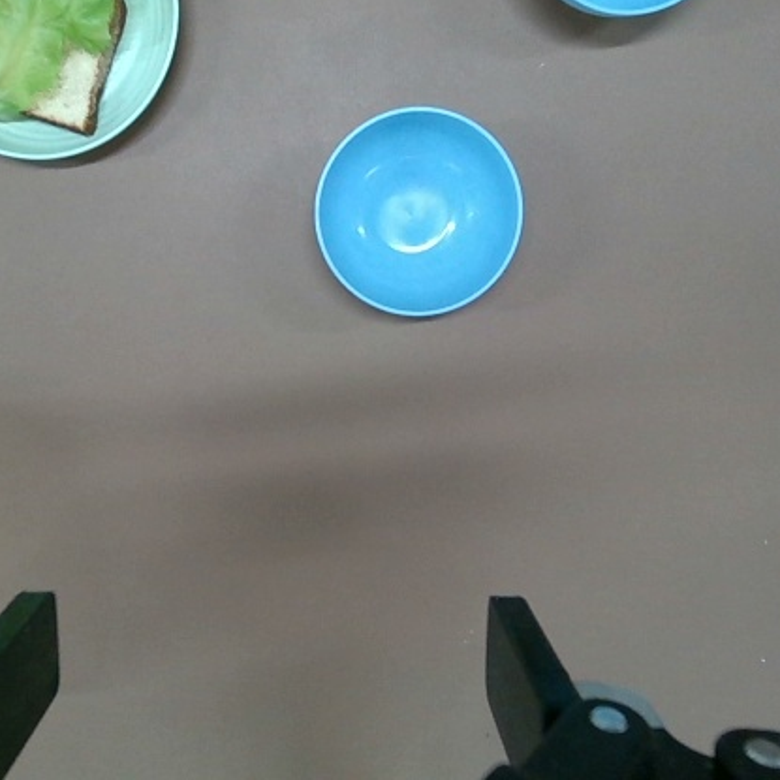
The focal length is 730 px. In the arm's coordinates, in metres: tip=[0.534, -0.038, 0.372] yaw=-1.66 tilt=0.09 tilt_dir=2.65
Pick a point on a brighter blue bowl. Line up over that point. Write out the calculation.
Brighter blue bowl: at (418, 196)
Spot straight below the gripper: (326, 332)
Offset right in the image ≈ 0.066 m
Offset up in the image ≈ 0.097 m
Image right, in the arm's axes = (cos(yaw), sin(yaw)) = (cos(-1.66), sin(-1.66)) = (-0.089, -0.996)
Image up, in the arm's axes = (-sin(yaw), cos(yaw)) = (0.996, -0.089)
Move = offset right × image right + offset up × image up = 0.066 × (-0.089, -0.996) + 0.097 × (0.996, -0.089) = (0.091, -0.074) m
Target = tip + move = (0.534, -0.038) + (0.091, -0.074) = (0.625, -0.112) m
Distance to move = √(0.091² + (-0.074)²) = 0.117 m
Lined up before the move (within 0.02 m)? 0.117 ≥ 0.02, so no
